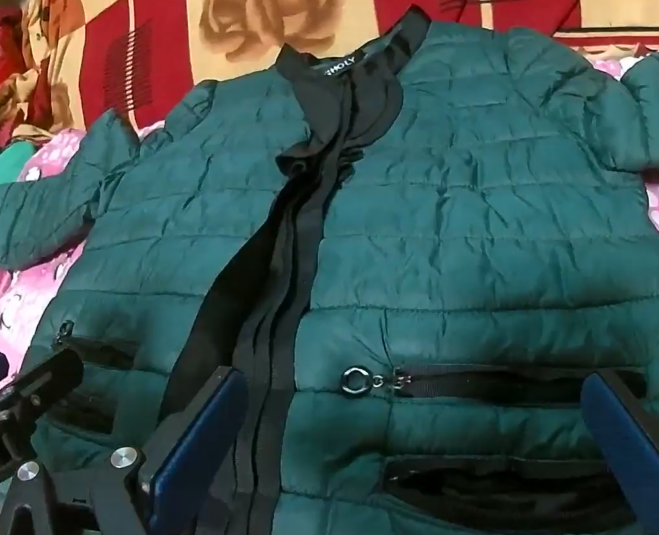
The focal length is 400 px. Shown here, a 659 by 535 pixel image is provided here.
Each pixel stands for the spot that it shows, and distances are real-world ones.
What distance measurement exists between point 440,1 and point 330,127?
21.7 cm

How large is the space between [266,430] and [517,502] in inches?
4.24

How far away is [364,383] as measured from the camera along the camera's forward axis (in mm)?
168

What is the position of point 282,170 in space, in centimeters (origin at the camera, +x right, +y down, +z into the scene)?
(-3.5, -6.9, 28.1)

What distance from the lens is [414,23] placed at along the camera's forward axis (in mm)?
350

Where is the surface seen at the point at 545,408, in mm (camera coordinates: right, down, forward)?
(83, 58, 135)

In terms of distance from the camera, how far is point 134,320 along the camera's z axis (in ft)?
0.784

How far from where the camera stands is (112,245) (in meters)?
0.303

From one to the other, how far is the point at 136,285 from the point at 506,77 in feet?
1.132

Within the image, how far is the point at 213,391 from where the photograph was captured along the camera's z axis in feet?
0.332

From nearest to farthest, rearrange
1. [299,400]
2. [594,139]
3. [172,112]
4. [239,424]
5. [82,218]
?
1. [239,424]
2. [299,400]
3. [594,139]
4. [82,218]
5. [172,112]

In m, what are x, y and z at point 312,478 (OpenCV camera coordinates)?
(-0.010, 0.086, 0.148)

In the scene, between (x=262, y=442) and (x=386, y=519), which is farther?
(x=262, y=442)

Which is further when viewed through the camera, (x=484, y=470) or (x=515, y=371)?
(x=515, y=371)

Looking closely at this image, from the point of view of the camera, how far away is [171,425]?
0.086 meters

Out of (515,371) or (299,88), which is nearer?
(515,371)

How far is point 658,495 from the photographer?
0.164ft

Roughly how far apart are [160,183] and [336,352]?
0.244 m

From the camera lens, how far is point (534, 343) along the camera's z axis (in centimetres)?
15.3

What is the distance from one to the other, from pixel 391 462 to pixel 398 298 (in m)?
0.078

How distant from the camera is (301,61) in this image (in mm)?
398

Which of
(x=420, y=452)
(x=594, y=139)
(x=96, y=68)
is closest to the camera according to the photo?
(x=420, y=452)

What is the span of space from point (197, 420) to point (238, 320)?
0.390 ft
